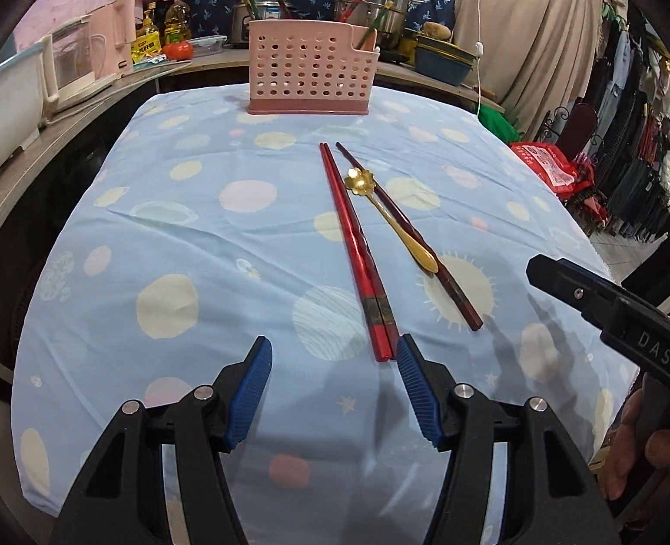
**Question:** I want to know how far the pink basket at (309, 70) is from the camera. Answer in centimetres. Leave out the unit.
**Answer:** 28.7

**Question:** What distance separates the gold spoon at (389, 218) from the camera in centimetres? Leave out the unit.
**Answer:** 21.2

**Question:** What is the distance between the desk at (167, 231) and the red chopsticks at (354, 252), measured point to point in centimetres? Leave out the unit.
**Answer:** 14.3

